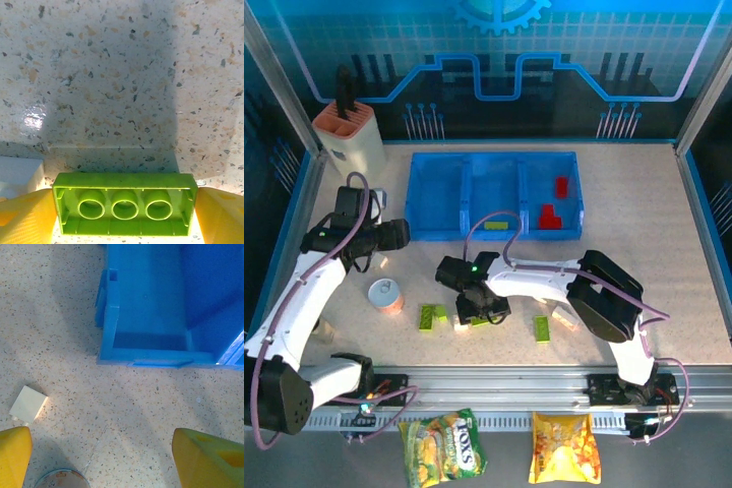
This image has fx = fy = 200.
### wrist camera: gripper needs up or down to point at the tray near (111, 320)?
Up

### Relative to the gripper, how far over to the left or right is the tray near (111, 320), in metres? A rough figure will do.
Right 0.01 m

### Need depth of the tray near (111, 320) from the camera. Use metres. A rough figure will do.
~0.19 m

